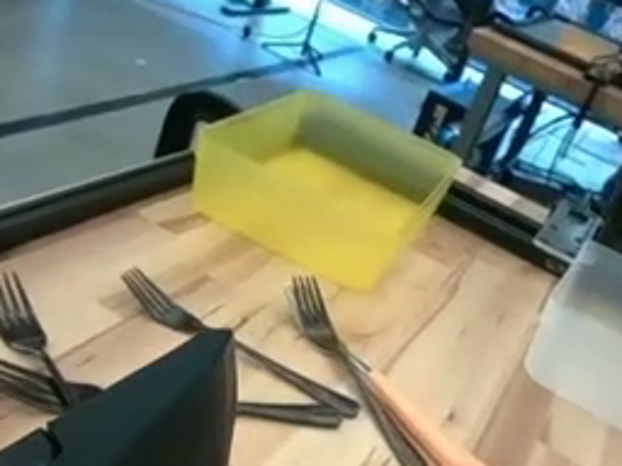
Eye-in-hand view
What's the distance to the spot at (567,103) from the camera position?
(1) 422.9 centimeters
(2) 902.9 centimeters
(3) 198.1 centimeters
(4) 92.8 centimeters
3
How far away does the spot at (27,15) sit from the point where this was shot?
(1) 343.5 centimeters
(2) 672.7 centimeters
1
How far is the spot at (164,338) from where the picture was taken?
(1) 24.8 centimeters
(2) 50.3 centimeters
2
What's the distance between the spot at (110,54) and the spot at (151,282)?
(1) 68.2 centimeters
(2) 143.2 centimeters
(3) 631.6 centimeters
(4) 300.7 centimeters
4
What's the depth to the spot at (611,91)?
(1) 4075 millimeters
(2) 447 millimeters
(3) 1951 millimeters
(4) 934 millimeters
3
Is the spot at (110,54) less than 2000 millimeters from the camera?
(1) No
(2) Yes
1
